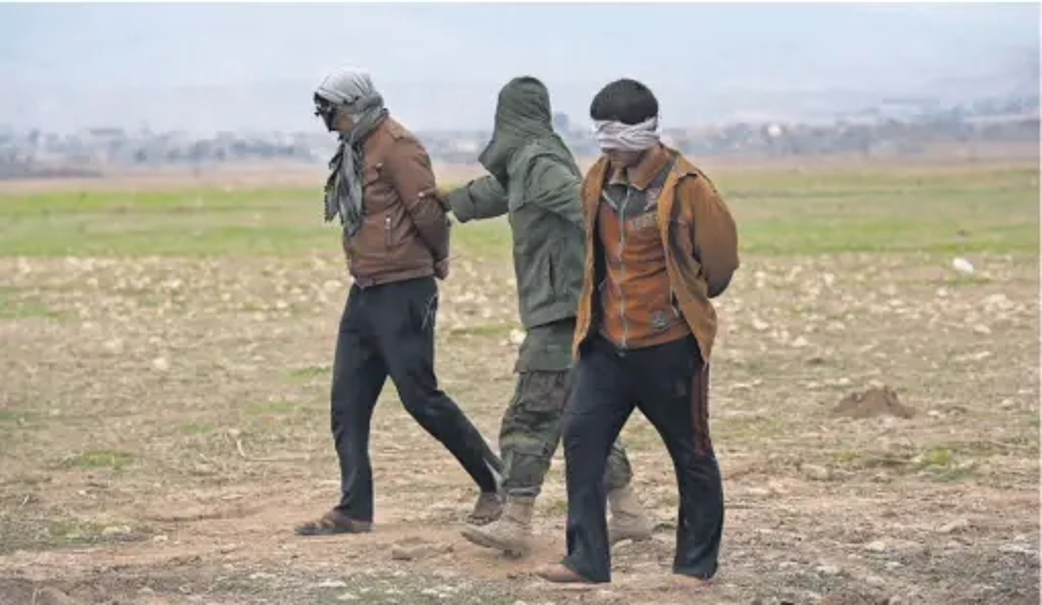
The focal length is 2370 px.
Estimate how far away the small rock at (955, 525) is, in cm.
967.2
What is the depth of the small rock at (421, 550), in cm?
916.4
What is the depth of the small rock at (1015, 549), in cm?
921.9
